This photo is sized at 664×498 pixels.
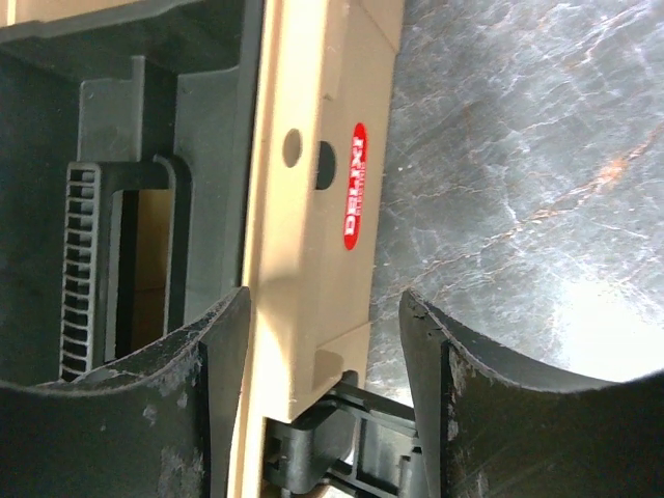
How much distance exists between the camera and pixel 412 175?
305mm

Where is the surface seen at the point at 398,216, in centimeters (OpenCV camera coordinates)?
(5.2, -2.6, 31.1)

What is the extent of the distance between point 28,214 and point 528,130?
33.7 centimetres

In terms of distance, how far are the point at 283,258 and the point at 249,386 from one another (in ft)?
0.175

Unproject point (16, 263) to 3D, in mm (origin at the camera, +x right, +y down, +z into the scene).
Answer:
(-207, 8, 265)

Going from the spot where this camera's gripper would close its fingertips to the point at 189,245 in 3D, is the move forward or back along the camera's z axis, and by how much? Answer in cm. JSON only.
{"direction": "forward", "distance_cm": 9.0}

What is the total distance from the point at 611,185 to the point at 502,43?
0.390 feet

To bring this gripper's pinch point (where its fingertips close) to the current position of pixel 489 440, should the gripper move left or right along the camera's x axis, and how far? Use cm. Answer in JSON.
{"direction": "right", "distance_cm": 2.9}

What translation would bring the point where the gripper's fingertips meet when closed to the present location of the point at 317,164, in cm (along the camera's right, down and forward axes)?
(-0.3, -5.1, 0.7)

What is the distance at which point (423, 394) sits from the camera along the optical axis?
111 millimetres

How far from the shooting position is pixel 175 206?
23.1 centimetres

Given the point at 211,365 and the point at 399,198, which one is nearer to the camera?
the point at 211,365

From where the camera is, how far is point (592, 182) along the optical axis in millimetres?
254

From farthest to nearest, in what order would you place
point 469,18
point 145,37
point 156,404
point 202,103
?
point 469,18 > point 202,103 > point 145,37 > point 156,404

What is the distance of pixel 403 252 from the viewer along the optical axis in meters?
0.310

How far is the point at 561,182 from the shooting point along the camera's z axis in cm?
26.2

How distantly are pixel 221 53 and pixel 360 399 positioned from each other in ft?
0.606

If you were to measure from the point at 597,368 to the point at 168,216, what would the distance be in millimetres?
281

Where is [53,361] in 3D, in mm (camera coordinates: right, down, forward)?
(-201, 80, 291)

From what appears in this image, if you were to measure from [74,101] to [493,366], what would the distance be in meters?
0.315

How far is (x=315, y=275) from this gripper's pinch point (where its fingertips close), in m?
0.019

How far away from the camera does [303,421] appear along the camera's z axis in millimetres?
175

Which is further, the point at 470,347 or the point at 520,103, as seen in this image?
the point at 520,103

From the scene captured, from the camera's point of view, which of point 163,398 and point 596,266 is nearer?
point 163,398

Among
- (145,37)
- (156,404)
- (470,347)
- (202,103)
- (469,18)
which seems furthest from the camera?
(469,18)

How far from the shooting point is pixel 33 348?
0.918 ft

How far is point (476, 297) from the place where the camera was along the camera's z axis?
0.287 metres
